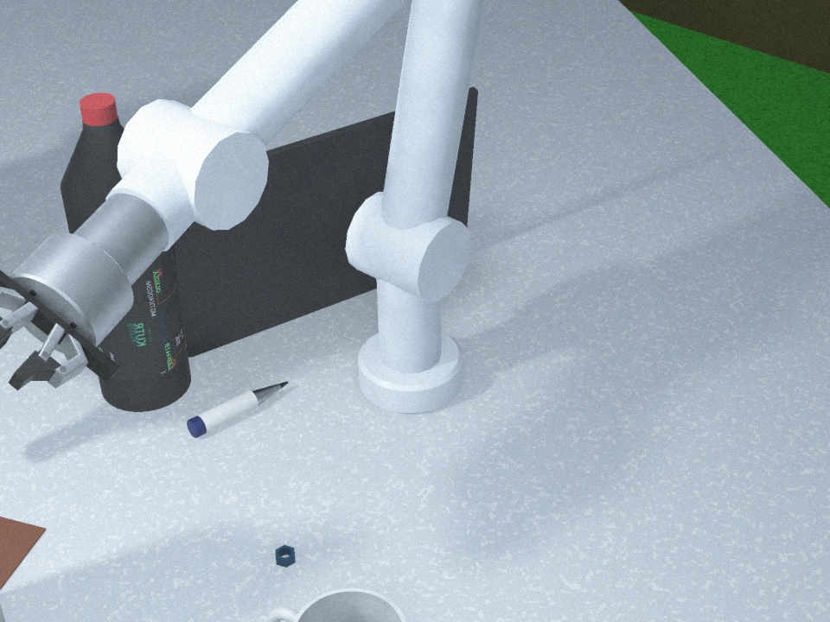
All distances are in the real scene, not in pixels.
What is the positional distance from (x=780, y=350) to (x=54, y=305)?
2.491ft

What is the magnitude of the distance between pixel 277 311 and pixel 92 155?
303 millimetres

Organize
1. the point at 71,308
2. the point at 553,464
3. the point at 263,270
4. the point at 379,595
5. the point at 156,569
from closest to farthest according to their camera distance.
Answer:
1. the point at 71,308
2. the point at 379,595
3. the point at 156,569
4. the point at 553,464
5. the point at 263,270

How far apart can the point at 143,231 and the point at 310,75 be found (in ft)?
0.60

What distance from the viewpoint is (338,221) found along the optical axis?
1342 millimetres

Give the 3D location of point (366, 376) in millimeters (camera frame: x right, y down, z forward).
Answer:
(-47, 62, 1270)

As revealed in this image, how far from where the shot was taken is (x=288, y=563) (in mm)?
1117

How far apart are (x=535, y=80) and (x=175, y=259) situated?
737mm

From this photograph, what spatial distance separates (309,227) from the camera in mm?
1325

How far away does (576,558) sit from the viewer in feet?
3.68

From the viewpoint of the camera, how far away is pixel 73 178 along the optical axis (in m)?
1.15

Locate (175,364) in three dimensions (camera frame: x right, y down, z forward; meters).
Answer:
(-0.229, 0.051, 1.270)

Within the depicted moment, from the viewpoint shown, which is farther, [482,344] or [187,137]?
[482,344]

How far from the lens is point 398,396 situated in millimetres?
1257

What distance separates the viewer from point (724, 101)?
3695 millimetres

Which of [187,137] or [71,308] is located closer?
[71,308]

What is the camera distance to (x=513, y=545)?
1135 mm
